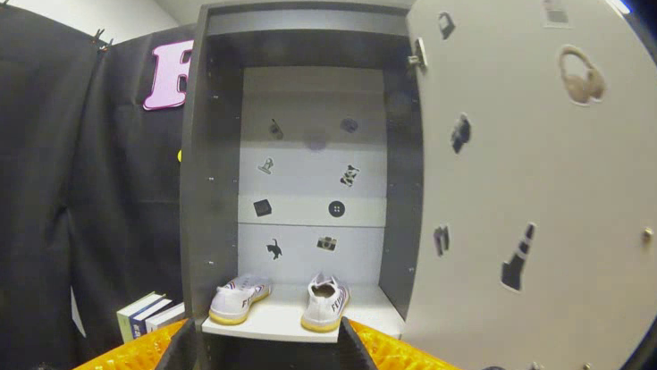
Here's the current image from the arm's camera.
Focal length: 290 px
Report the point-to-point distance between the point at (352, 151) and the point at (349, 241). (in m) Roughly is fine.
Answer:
about 0.24 m
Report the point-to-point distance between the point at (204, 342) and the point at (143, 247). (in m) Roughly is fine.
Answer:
about 0.51 m
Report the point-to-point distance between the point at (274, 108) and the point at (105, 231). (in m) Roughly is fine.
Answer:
about 0.69 m
